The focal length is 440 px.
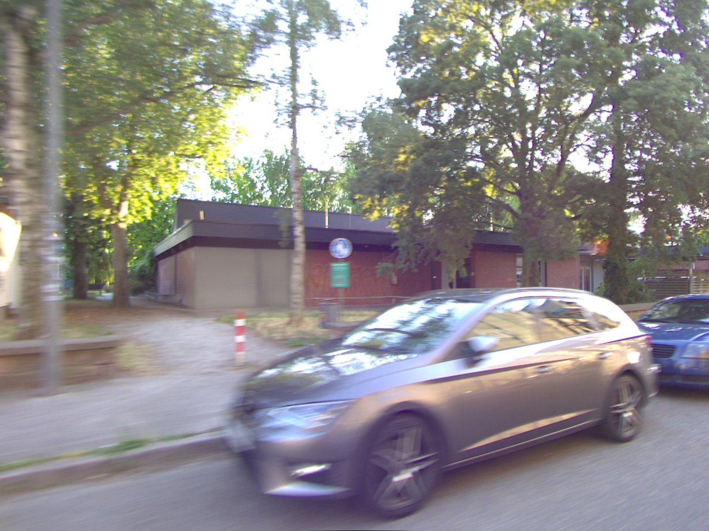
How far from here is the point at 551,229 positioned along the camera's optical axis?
1278 cm

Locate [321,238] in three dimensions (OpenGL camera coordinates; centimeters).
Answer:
(-162, 130, -2174)

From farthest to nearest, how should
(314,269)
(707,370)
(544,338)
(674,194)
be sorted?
(314,269) > (674,194) > (707,370) > (544,338)

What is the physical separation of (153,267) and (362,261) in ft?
62.3

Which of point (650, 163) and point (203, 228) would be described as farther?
point (203, 228)

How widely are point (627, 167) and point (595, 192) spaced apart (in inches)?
91.9

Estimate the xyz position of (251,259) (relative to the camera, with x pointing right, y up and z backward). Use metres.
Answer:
(-5.00, 0.28, -21.23)

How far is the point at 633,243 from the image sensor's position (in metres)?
15.2

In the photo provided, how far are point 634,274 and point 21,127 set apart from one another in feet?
71.7

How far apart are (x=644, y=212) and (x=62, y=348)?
1871 centimetres

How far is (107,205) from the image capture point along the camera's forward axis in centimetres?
1854

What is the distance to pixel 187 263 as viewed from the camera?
835 inches

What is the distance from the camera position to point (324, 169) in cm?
1262

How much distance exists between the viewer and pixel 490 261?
24.7 metres

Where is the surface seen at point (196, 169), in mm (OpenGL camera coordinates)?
(-7494, 4388, -20840)

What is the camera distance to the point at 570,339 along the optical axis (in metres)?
3.91

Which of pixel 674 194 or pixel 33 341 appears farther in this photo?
pixel 674 194

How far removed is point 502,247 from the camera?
25.4m

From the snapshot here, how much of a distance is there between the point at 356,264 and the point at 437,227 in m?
8.02

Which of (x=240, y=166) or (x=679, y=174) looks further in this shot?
(x=240, y=166)

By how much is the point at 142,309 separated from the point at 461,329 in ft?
52.9

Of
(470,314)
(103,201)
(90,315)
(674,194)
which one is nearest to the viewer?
(470,314)

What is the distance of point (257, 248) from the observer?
21.2m
